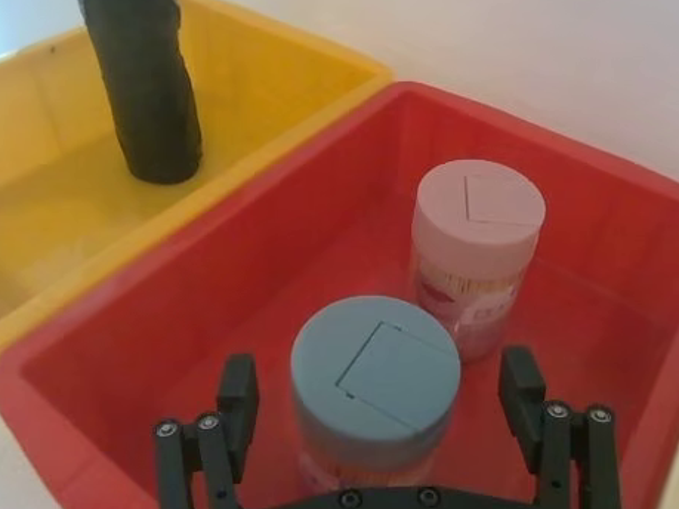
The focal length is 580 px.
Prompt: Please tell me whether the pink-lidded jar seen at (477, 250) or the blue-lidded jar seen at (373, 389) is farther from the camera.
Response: The pink-lidded jar.

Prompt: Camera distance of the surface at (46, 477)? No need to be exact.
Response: Approx. 16 cm.

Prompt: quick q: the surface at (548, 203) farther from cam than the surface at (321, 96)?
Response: No.

